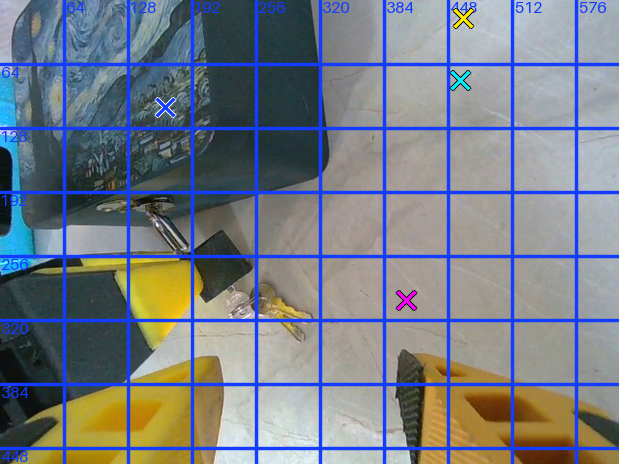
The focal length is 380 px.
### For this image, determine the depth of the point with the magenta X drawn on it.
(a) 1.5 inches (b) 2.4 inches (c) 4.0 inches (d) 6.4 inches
(d)

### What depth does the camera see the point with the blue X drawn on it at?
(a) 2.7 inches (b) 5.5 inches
(b)

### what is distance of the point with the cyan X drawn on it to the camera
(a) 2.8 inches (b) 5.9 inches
(b)

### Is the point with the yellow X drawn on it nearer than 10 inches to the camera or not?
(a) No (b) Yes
(b)

